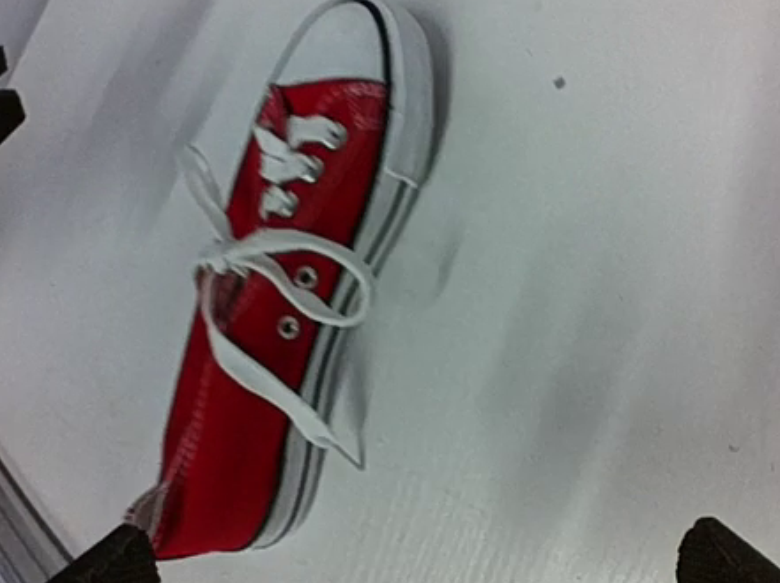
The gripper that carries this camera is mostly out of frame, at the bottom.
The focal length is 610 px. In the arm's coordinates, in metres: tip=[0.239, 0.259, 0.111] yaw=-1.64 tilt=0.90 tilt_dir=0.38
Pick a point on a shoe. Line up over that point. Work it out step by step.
Shoe: at (335, 161)
Going straight down, the gripper lands at: (588, 500)
Gap right in the image ≈ -0.075 m
Gap up in the image ≈ 0.122 m
Image right, in the arm's axes = (cos(yaw), sin(yaw)) = (cos(-1.64), sin(-1.64)) = (-0.069, -0.998)
Image up, in the arm's axes = (-sin(yaw), cos(yaw)) = (0.998, -0.069)
Move = gap right × image right + gap up × image up = -0.075 × (-0.069, -0.998) + 0.122 × (0.998, -0.069) = (0.127, 0.066) m
New position = tip + move = (0.239, 0.259) + (0.127, 0.066) = (0.366, 0.325) m
Length of the move = √(0.127² + 0.066²) = 0.143 m
Lined up before moving (within 0.02 m)? 0.143 ≥ 0.02, so no
